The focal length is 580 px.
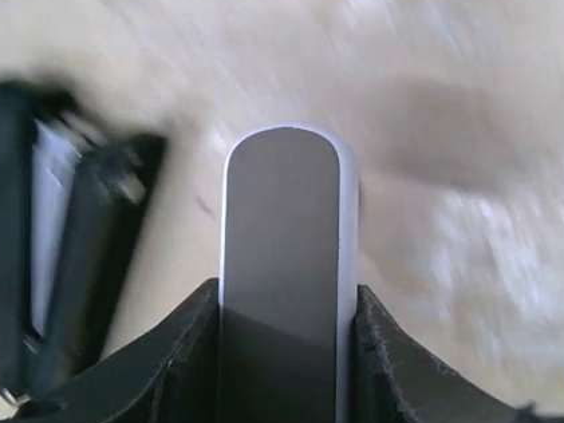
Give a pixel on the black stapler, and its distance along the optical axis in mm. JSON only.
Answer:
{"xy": [58, 256], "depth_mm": 210}

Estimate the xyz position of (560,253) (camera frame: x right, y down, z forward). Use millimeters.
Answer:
(87, 13, 173)

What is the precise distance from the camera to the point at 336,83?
176mm

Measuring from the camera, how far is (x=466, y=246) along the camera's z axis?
183 mm

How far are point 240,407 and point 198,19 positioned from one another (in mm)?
123

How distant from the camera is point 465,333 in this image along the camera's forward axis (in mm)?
196

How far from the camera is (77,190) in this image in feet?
0.638

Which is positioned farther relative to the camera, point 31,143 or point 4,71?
point 4,71

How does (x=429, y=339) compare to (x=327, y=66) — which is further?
(x=429, y=339)

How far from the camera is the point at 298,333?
11.5 centimetres

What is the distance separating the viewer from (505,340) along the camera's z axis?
0.630 ft

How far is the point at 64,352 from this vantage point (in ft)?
0.771

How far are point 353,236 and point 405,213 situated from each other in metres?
0.072

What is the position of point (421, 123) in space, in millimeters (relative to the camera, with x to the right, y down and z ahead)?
(43, -27, 172)

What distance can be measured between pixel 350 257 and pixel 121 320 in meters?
0.163

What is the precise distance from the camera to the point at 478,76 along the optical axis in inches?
6.33

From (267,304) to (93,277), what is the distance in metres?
0.118
